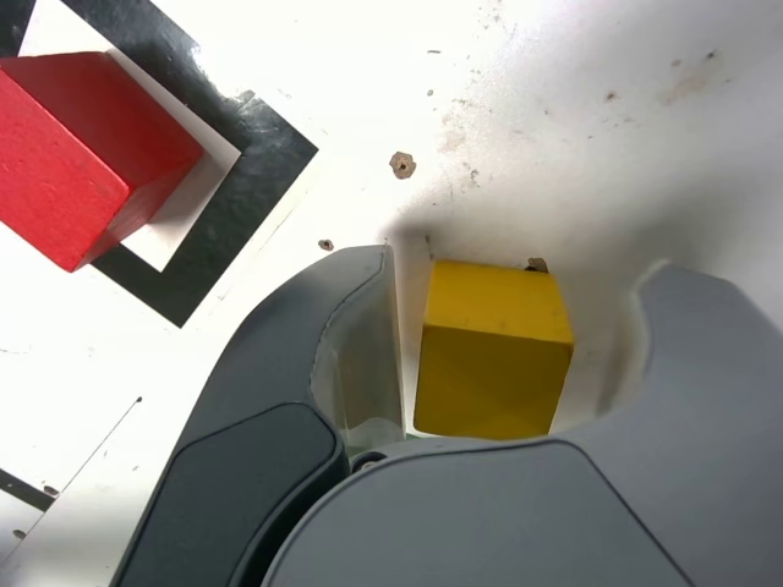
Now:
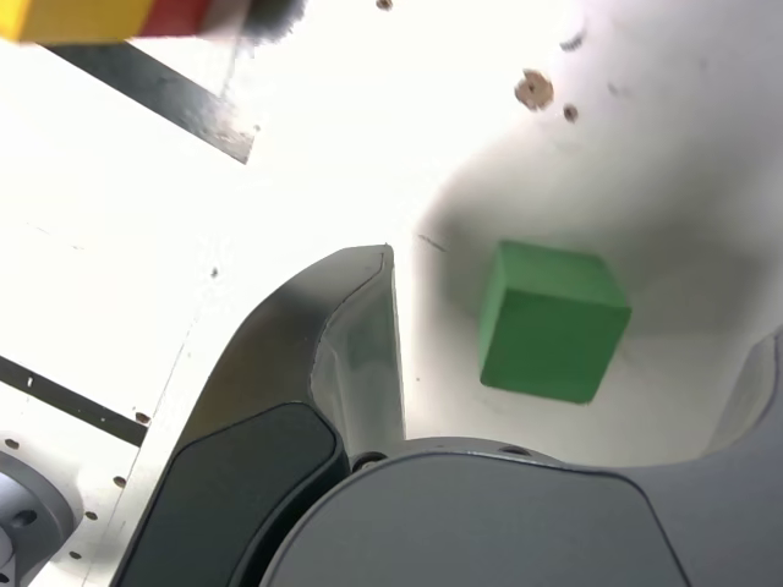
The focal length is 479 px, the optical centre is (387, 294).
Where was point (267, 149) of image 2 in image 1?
[203, 323]
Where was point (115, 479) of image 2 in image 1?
[15, 532]
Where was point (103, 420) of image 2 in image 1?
[10, 485]
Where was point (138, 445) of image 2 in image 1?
[43, 510]
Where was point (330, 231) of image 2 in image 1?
hidden
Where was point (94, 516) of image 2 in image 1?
out of view
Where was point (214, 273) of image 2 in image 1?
[140, 400]
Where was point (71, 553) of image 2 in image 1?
out of view
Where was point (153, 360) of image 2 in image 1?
[69, 450]
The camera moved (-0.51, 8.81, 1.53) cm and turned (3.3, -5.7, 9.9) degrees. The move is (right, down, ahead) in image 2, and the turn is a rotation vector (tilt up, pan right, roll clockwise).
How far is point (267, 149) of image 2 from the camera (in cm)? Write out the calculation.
In image 1: (203, 323)
Lens distortion: small
With the camera's turn undone = (203, 323) rotated by (-3.3, 5.7, -9.9) degrees = (264, 376)
Disparity in y = 376 - 149 = 227 px
Pixels from centre = 376 - 294 = 82 px
Depth = (focal length * move down - pixels from centre * move ahead) / disparity = (479 * 8.81 - 82 * 1.53) / 227 = (4219.99 - 125.46) / 227 = 4094.53 / 227 = 18.0 cm
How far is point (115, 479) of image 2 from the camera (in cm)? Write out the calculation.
In image 1: (15, 532)
Lens distortion: small
With the camera's turn undone = (15, 532) rotated by (-3.3, 5.7, -9.9) degrees = (121, 606)
Disparity in y = 606 - 479 = 127 px
Pixels from centre = 606 - 294 = 312 px
Depth = (focal length * move down - pixels from centre * move ahead) / disparity = (479 * 8.81 - 312 * 1.53) / 127 = (4219.99 - 477.36) / 127 = 3742.63 / 127 = 29.5 cm
